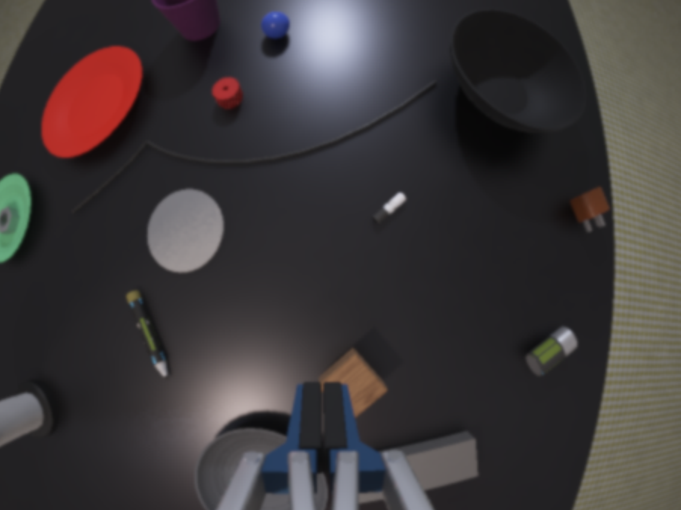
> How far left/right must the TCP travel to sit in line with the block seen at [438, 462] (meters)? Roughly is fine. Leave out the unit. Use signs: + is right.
0.13
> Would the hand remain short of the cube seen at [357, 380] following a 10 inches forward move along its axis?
No.
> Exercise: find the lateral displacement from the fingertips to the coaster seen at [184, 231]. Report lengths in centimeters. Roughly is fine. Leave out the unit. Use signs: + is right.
-16
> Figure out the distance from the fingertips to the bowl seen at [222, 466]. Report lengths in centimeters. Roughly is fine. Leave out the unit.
32
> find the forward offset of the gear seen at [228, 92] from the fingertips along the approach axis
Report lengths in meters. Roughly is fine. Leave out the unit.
0.33
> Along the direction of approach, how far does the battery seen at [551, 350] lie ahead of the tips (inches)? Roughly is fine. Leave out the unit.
7
